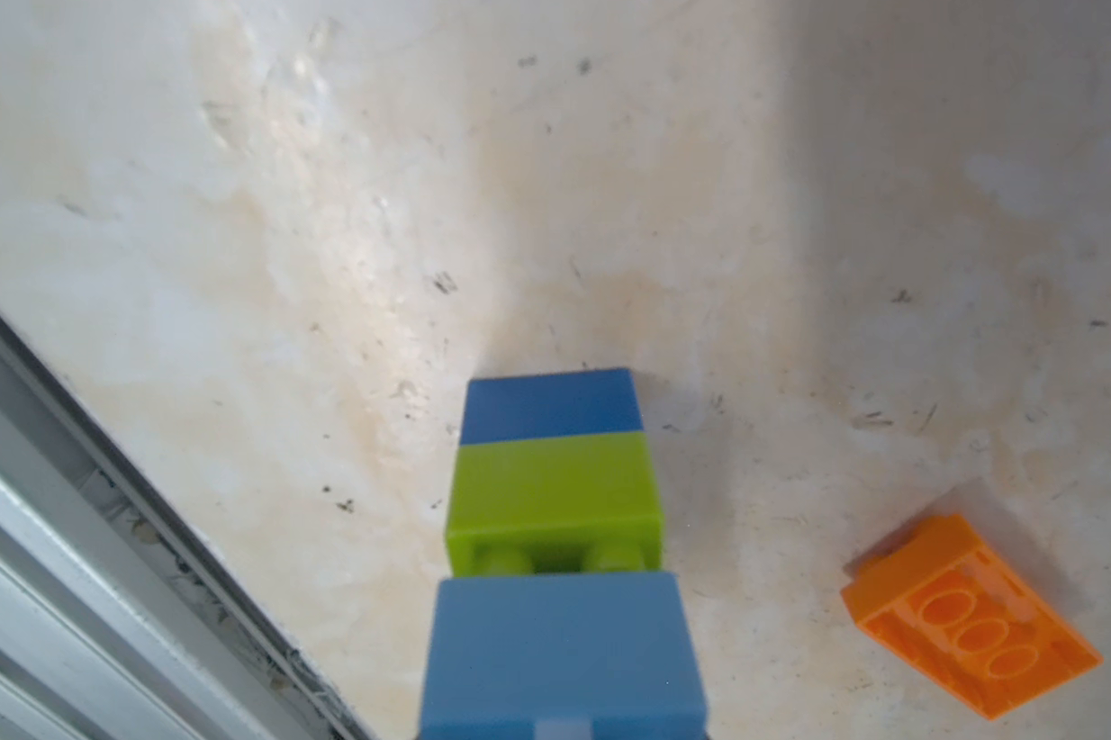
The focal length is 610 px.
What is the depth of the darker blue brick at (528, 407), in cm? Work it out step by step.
Real span ≈ 3.1 cm
Edges: (465, 413), (636, 399)
Apparent span = √((636 - 465)² + (413 - 399)²) = 172 px
Depth = focal length × real span / apparent span = 610 × 3.1 / 172 = 11.0 cm
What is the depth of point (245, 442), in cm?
12.1
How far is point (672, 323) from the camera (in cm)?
11.1
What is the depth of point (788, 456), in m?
0.130
